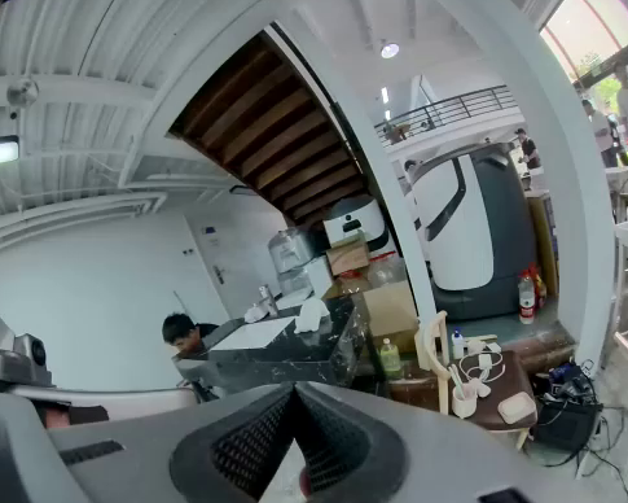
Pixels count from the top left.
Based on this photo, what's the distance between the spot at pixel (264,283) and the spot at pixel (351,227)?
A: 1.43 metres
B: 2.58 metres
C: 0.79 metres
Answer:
B
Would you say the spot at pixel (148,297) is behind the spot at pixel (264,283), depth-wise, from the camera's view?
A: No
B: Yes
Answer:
A
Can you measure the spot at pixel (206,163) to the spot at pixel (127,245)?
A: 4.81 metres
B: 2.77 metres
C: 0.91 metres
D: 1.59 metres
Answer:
D
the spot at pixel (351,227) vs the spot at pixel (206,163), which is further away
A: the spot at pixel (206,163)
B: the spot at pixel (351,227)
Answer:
A
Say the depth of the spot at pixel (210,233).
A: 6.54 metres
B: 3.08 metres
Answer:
B
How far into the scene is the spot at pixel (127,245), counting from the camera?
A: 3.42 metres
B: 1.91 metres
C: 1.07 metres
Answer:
B
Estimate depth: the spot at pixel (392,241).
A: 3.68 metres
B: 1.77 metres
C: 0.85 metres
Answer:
B
